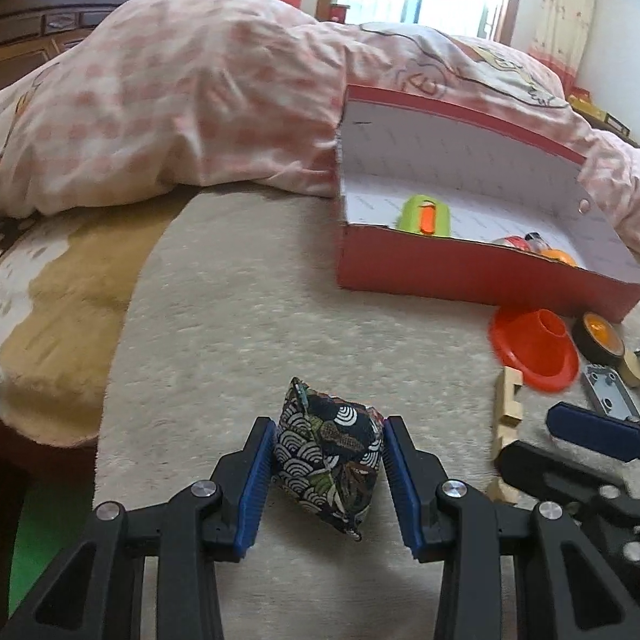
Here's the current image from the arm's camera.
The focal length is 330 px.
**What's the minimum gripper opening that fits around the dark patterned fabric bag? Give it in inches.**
about 1.3 inches

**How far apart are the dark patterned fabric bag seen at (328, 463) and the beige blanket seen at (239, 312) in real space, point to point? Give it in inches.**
about 4.5 inches

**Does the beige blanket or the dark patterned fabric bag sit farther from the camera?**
the beige blanket

